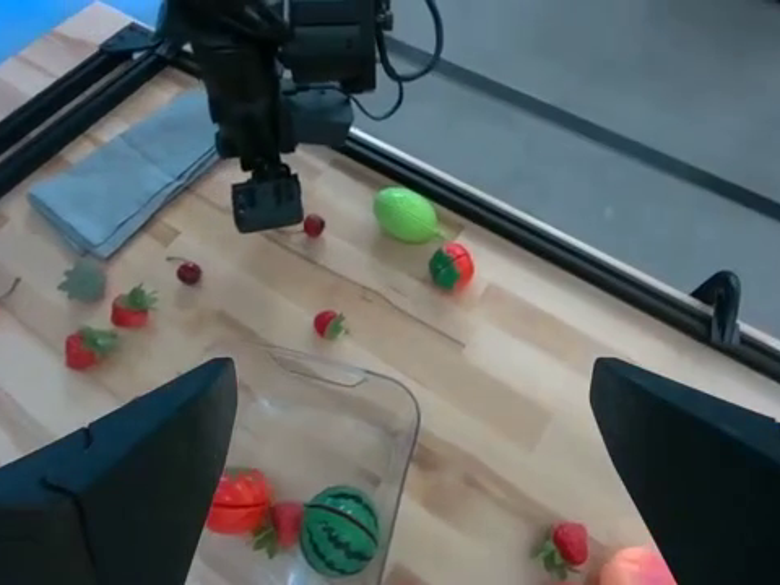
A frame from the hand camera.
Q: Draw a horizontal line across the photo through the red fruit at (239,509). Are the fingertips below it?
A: No.
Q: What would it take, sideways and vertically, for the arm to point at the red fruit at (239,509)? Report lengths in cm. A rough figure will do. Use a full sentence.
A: Lining the jaws up with the red fruit at (239,509) requires a translation of 11 cm left and 23 cm down.
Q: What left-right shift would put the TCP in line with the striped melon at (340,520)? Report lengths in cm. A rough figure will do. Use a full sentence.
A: The lateral shift required before the jaws line up with the striped melon at (340,520) is 4 cm left.
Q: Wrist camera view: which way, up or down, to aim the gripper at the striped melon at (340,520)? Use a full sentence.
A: To line up on the striped melon at (340,520), the camera view shows the gripper should go down.
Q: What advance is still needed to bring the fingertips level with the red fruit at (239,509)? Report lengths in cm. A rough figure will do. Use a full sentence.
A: The along-axis distance from the fingertips to the red fruit at (239,509) works out to 21 cm.
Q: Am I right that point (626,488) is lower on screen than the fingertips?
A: Yes.
